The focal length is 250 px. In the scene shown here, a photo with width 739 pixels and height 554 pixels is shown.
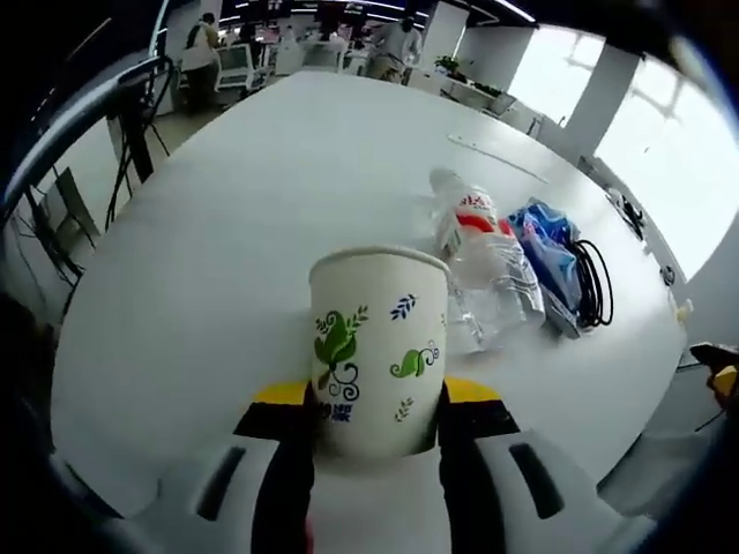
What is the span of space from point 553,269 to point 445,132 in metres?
0.38

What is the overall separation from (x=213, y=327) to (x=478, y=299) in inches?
6.95

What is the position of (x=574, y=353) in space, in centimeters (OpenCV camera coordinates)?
(20.1, 8.1, 17.7)

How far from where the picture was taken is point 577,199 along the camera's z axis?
500 mm

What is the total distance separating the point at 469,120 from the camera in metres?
0.61

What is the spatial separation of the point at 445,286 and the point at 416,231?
0.392 ft

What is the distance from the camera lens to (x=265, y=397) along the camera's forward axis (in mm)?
86

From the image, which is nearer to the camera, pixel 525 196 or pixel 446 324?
pixel 446 324

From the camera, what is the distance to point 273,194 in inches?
8.15

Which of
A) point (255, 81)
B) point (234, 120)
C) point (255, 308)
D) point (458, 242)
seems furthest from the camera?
point (255, 81)

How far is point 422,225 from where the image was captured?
0.23 meters

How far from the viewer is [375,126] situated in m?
0.36

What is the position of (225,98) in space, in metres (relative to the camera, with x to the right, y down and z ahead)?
(-1.730, -2.015, 1.827)

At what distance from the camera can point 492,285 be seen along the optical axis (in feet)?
0.49

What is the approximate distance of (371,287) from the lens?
0.297ft

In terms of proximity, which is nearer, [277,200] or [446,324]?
[446,324]

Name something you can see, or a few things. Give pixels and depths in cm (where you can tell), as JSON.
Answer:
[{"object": "blue plastic pouch", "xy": [543, 237], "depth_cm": 21.1}, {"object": "coiled black cable", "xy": [592, 289]}, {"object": "red label", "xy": [475, 222], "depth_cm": 16.1}]

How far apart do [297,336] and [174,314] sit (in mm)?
92
